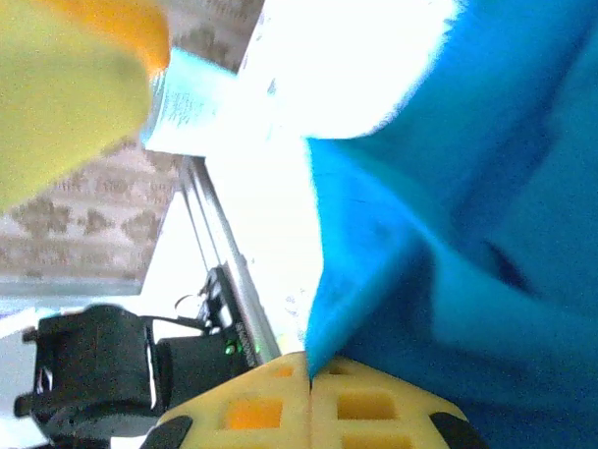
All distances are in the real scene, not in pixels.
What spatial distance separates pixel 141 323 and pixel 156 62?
248mm

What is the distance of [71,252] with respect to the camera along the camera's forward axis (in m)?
0.59

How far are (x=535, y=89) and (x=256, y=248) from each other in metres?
0.25

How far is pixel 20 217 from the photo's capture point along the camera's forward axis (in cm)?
51.8

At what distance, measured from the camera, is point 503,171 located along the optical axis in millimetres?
124

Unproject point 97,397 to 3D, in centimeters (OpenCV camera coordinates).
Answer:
(-12.6, 10.8, 24.0)

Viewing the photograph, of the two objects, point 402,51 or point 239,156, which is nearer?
point 402,51

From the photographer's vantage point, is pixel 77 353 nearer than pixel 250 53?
Yes

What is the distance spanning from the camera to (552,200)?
0.11m

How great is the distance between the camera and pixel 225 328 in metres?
0.35

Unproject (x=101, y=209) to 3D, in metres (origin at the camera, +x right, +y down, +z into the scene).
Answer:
(-0.288, -0.021, 0.561)

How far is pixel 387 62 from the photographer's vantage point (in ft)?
0.75

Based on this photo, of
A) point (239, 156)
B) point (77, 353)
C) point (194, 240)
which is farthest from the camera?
point (194, 240)

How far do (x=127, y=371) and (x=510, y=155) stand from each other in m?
0.26

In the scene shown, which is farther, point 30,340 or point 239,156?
point 239,156

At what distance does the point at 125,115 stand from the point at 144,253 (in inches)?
24.26

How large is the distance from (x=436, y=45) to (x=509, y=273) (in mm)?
138

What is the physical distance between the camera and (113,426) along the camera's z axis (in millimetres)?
257

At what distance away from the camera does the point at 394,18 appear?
0.23 meters

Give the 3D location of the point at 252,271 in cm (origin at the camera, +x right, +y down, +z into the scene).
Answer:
(-4.1, 4.2, 34.0)

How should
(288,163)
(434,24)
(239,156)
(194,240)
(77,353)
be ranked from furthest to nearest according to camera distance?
(194,240) → (239,156) → (288,163) → (77,353) → (434,24)

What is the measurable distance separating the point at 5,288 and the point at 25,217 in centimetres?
13.2

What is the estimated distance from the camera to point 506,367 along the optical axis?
0.09 meters
